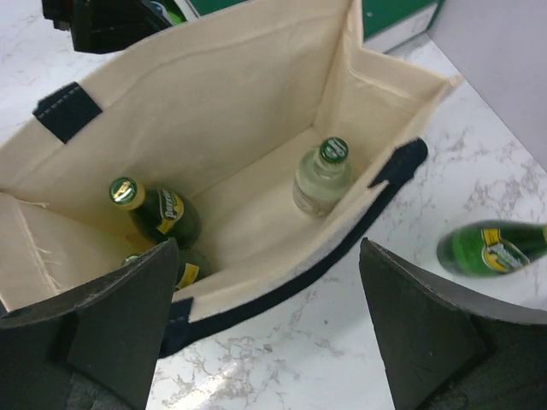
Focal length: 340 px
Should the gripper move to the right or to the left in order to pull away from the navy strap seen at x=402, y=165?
left
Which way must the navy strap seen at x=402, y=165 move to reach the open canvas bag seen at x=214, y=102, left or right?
left
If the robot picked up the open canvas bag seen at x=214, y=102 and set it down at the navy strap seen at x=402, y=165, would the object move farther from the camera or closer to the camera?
closer
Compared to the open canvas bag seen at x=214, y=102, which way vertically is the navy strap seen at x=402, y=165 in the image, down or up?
down
